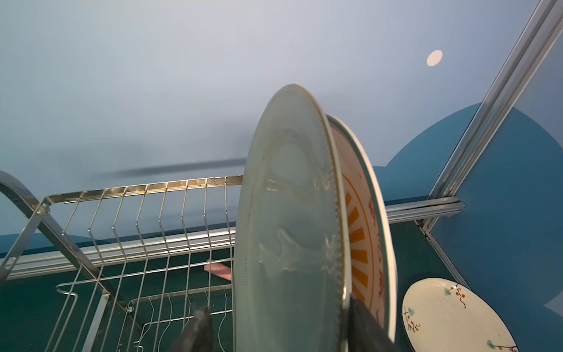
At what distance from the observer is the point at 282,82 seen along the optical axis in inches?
15.80

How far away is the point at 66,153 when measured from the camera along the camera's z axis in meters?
0.396

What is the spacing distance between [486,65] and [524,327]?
48.9 centimetres

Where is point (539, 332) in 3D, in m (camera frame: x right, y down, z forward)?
(0.492, 0.280, 0.493)

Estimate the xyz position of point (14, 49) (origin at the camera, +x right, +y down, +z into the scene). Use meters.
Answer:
(-0.334, -0.147, 0.297)

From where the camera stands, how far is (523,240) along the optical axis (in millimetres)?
505

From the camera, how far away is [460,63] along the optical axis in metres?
0.455

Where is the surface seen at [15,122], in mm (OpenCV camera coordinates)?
(-391, -72, 350)

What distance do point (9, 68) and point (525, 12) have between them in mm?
774

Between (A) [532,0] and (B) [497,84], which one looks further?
(B) [497,84]

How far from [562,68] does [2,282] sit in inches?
30.60

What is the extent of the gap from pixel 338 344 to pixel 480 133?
61.0 cm

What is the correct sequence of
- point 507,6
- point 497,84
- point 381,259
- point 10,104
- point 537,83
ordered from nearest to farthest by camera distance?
point 381,259 < point 10,104 < point 507,6 < point 537,83 < point 497,84

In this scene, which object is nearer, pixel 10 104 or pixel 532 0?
pixel 10 104

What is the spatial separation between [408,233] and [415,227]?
33mm

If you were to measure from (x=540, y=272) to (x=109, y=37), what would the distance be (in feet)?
2.622

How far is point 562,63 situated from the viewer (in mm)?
417

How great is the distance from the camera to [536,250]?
19.08 inches

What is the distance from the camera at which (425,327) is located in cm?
50.0

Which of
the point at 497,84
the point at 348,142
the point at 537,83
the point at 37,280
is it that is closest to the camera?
the point at 348,142

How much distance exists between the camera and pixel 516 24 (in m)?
0.433

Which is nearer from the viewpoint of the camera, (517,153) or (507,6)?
(507,6)

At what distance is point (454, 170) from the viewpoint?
0.603 m
